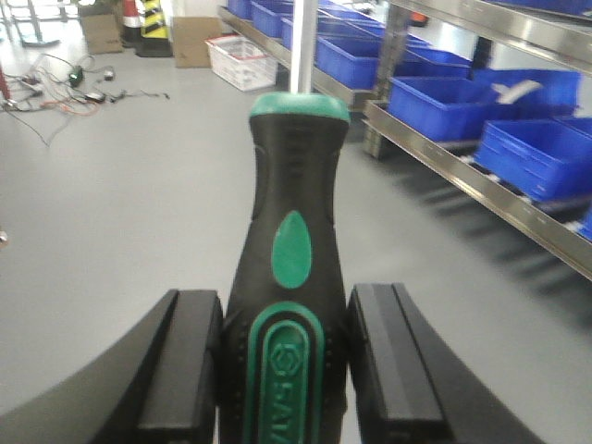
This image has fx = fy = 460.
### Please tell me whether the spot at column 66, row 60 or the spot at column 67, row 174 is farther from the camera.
spot at column 66, row 60

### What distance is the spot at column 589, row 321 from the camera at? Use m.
1.57

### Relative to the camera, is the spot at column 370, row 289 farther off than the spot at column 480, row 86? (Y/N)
N

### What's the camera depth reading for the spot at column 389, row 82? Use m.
2.15

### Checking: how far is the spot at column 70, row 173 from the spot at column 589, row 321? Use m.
2.20

